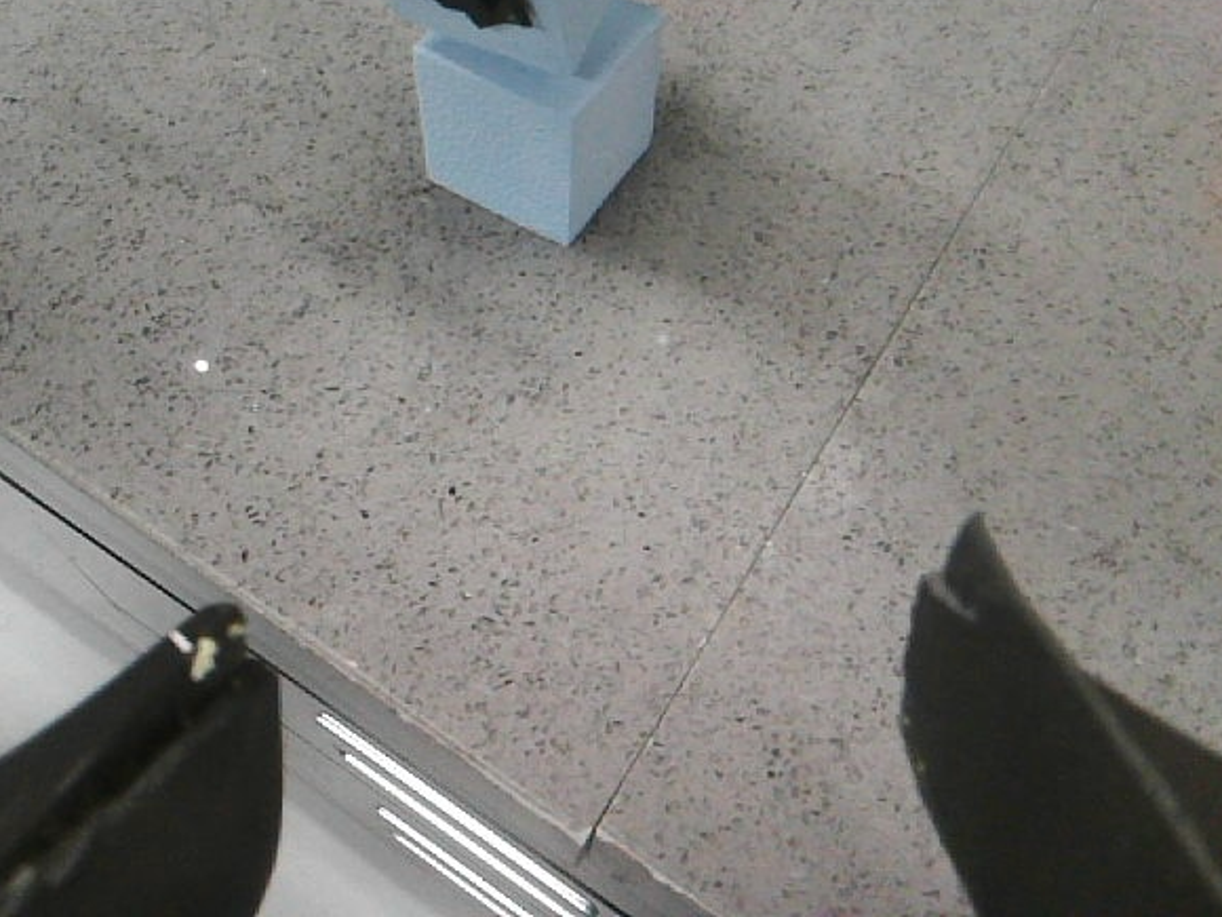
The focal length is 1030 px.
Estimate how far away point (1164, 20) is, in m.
0.435
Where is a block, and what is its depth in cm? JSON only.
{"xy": [534, 142], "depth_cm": 32.7}
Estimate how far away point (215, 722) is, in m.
0.099
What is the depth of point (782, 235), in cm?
36.6
